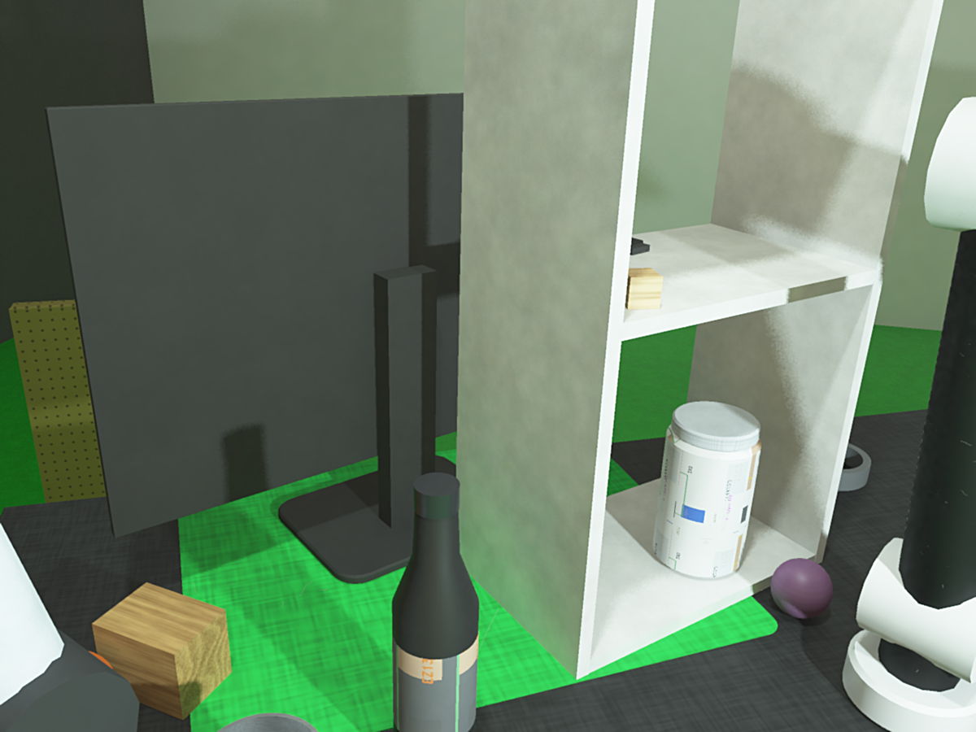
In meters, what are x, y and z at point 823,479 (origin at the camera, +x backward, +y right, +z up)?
(-0.844, 0.330, -0.112)

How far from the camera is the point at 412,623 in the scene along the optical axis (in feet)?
1.84

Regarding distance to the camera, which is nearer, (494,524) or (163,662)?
(163,662)

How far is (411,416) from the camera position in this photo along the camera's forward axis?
86.2 centimetres

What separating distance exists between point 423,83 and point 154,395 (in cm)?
344.2

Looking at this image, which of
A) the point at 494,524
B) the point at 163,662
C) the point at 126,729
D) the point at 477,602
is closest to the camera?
the point at 126,729

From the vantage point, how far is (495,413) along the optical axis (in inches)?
29.25

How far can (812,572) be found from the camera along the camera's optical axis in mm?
777

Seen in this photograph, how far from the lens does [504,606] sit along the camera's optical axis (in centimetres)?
79.4

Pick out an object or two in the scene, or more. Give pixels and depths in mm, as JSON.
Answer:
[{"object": "monitor", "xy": [268, 306], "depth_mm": 754}, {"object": "bottle", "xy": [435, 619], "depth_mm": 559}]

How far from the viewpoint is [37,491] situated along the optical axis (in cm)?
236.0

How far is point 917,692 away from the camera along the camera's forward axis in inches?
26.20

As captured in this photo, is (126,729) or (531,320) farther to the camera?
(531,320)

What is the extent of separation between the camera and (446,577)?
0.56m

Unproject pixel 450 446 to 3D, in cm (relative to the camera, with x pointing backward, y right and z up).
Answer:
(-268.3, -11.8, -25.1)

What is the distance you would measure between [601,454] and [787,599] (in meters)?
0.28

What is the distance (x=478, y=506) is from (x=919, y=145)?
3.49 meters

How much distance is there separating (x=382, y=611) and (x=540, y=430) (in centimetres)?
24.2
